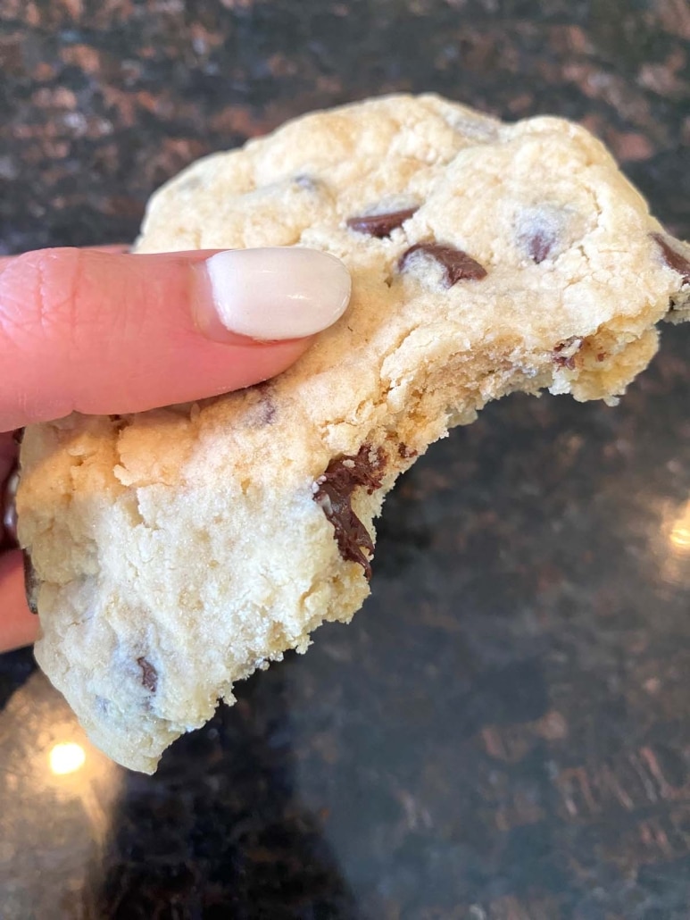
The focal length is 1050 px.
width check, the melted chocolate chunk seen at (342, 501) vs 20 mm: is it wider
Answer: No.
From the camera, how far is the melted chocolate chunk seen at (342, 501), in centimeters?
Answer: 10.6 cm.
